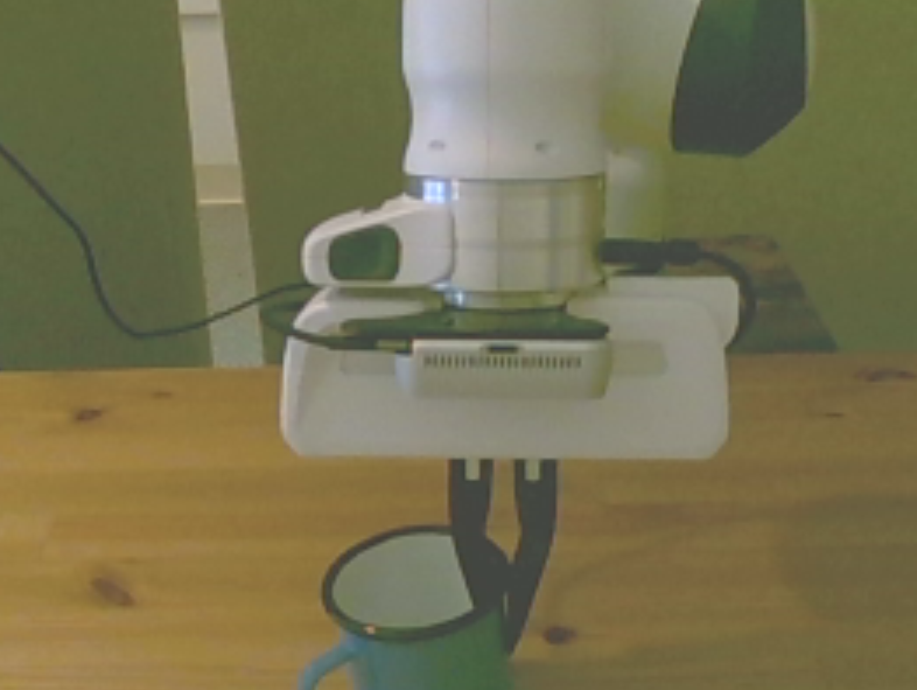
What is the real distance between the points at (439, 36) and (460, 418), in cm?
16.2
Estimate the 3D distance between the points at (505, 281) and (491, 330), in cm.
3.9
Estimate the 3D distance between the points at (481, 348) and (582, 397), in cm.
4.9
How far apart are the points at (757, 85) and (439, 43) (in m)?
0.149
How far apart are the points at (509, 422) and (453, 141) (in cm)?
12.6
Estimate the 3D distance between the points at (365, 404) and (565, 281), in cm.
10.5
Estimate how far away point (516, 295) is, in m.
0.574
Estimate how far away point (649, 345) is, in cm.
59.1
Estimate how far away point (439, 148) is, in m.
0.558
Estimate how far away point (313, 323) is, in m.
0.591
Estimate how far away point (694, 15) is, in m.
0.590
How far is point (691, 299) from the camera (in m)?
0.582
